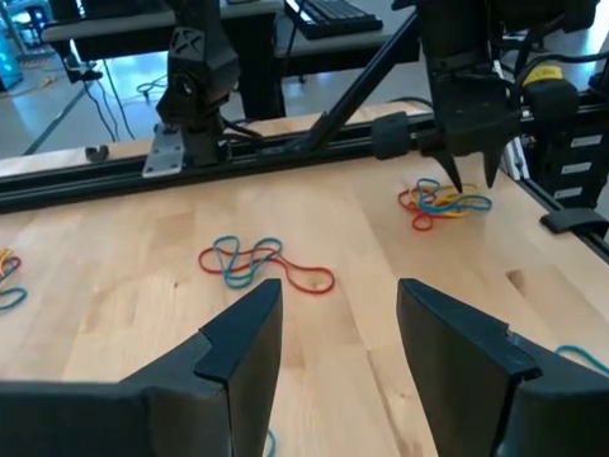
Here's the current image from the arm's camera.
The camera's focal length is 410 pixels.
The depth at the spot at (272,437) is 26 cm.
A string stretched from the spot at (345,337) to the spot at (409,404) would measure 7 cm.
Measured from the camera, the spot at (409,404) is 27 cm away.
Between the spot at (428,107) and the spot at (39,377), the one that comes first in depth is the spot at (39,377).
The difference in camera distance, the spot at (24,69) minus the spot at (345,337), is 384 cm.
The distance from the spot at (272,437) to the spot at (39,377) is 19 cm.
The spot at (34,428) is at a depth of 3 cm.
